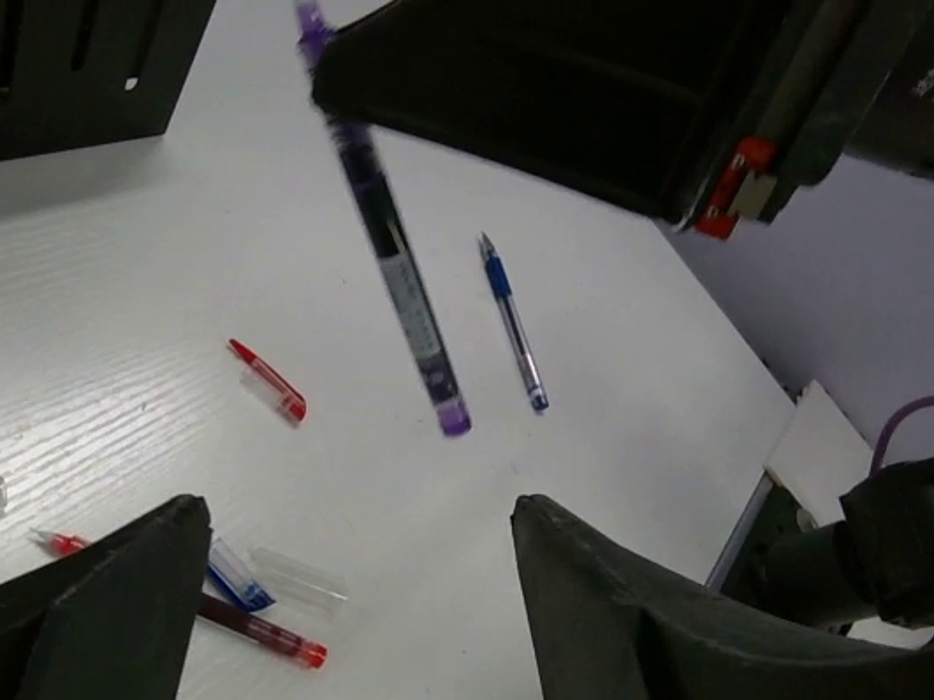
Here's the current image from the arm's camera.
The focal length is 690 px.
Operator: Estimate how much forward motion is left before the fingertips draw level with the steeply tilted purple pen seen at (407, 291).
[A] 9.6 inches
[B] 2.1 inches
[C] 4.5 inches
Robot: [B]
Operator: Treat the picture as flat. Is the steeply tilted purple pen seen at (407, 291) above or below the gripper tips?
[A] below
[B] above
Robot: [B]
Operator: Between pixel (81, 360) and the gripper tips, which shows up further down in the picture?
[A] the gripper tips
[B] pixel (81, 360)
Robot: [A]
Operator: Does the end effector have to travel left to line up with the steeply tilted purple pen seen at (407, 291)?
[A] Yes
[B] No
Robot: [B]
